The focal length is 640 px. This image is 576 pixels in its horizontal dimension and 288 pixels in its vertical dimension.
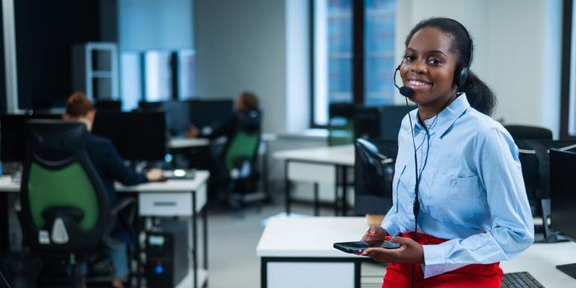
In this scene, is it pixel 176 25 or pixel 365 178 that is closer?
pixel 365 178

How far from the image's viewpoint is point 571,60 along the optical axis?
548 cm

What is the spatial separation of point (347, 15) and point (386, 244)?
6205 millimetres

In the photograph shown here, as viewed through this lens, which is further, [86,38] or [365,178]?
[86,38]

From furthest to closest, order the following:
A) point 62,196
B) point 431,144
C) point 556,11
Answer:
point 556,11 > point 62,196 > point 431,144

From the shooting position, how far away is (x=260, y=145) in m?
6.97

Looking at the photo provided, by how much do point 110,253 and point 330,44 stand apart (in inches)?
178

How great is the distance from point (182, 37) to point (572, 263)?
7.40 metres

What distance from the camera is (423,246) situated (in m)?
1.43

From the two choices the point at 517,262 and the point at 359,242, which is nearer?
the point at 359,242

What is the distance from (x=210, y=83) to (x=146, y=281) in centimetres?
460

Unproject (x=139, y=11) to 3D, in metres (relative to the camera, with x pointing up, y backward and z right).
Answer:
(1.99, -9.59, -2.24)

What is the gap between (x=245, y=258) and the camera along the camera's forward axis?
5008 millimetres

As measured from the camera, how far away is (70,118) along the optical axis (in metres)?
3.92

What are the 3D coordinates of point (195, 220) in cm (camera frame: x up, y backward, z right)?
(-48, -400, -58)

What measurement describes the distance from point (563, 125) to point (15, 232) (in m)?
4.48

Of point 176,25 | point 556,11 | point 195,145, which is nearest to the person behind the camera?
point 556,11

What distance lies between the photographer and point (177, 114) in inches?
290

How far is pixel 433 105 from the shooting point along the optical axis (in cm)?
150

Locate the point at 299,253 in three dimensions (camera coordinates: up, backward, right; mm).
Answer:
(-394, -2277, 41)

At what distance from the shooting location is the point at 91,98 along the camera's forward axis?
988 centimetres

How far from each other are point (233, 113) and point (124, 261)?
130 inches

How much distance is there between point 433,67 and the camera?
56.2 inches
